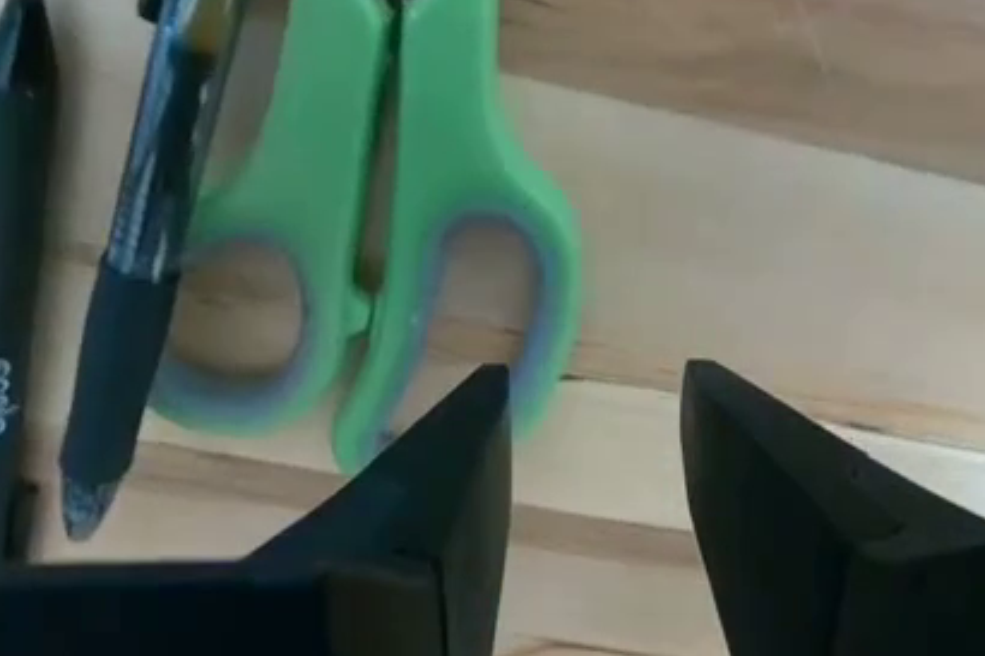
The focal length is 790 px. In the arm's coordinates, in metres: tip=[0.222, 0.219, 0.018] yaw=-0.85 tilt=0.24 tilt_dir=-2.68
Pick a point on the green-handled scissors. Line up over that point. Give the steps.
Green-handled scissors: pixel (428, 150)
Spot straight below the gripper: (587, 302)
Offset right in the picture ≈ -0.024 m
Offset up in the picture ≈ 0.028 m
Picture right, in the arm's axes = (cos(yaw), sin(yaw)) = (cos(-0.85), sin(-0.85)) = (0.660, -0.751)
Picture up, in the arm's axes = (-sin(yaw), cos(yaw)) = (0.751, 0.660)
Move = offset right × picture right + offset up × picture up = -0.024 × (0.660, -0.751) + 0.028 × (0.751, 0.660) = (0.005, 0.037) m
Goal = tip + move = (0.222, 0.219) + (0.005, 0.037) = (0.227, 0.256) m
Distance to move = √(0.005² + 0.037²) = 0.037 m
Lined up before moving (within 0.02 m)? 0.037 ≥ 0.02, so no
